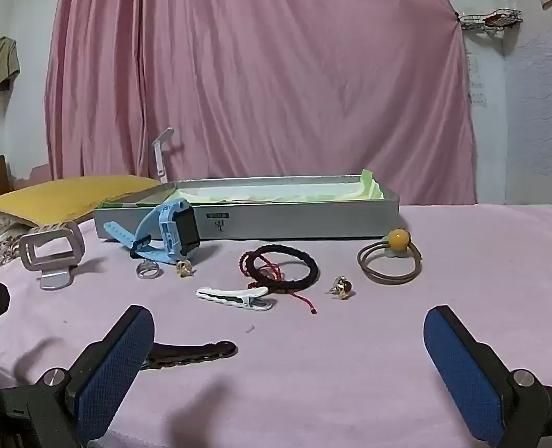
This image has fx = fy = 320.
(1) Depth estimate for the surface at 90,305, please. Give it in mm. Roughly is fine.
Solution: 194 mm.
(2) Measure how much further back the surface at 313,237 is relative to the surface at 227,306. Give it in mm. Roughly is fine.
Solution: 112 mm.
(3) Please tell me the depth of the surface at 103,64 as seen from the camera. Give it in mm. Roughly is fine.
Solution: 1487 mm.
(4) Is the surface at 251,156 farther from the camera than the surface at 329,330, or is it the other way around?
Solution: The surface at 251,156.
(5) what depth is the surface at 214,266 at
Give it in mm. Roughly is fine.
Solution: 252 mm.
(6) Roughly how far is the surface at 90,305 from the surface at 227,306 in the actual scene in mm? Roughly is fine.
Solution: 100 mm.
